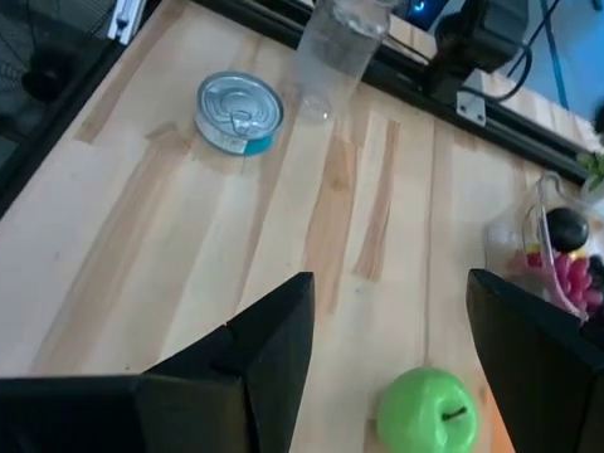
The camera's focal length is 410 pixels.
**Question:** Are my fingertips within 48 centimetres of the green apple at (x=427, y=409)? Answer in JSON.
**Answer:** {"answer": true}

